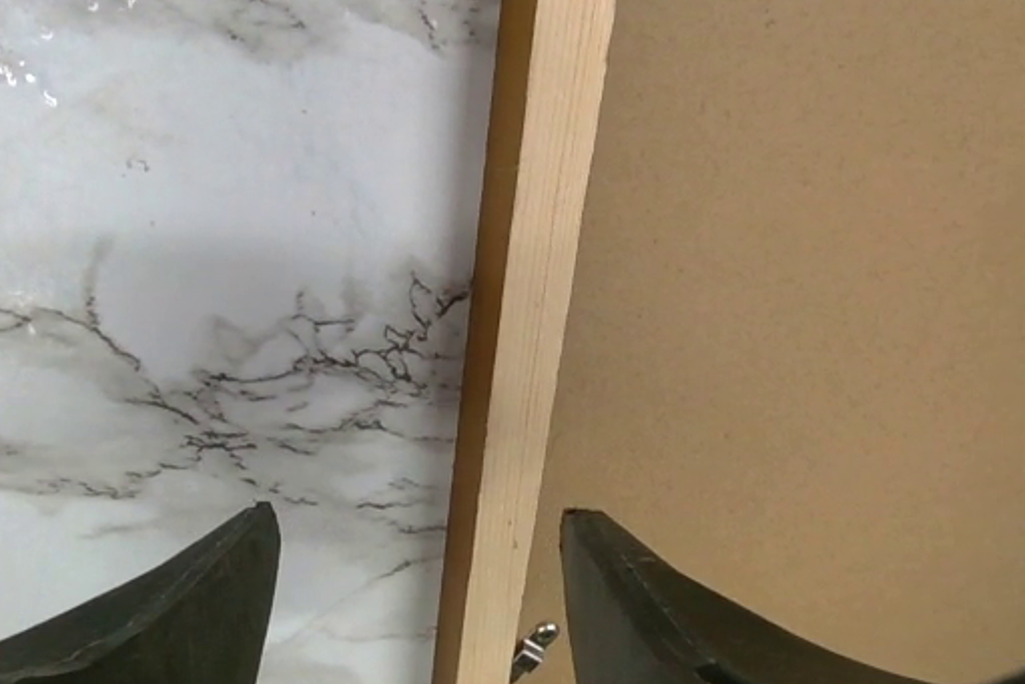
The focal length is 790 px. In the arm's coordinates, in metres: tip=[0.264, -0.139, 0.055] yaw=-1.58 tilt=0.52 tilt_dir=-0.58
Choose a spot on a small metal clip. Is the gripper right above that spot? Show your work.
Small metal clip: pixel (534, 642)
Spot straight below the gripper: (378, 435)
Error right in the image ≈ 0.042 m
Error up in the image ≈ -0.072 m
Image right, in the arm's axes = (cos(yaw), sin(yaw)) = (cos(-1.58), sin(-1.58)) = (-0.009, -1.000)
Image up, in the arm's axes = (-sin(yaw), cos(yaw)) = (1.000, -0.009)
Move = error right × image right + error up × image up = 0.042 × (-0.009, -1.000) + (-0.072) × (1.000, -0.009) = (-0.072, -0.041) m
Target = tip + move = (0.264, -0.139) + (-0.072, -0.041) = (0.192, -0.180) m
Distance to move = √((-0.072)² + (-0.041)²) = 0.083 m
Lined up (within 0.02 m)? 0.083 ≥ 0.02, so no
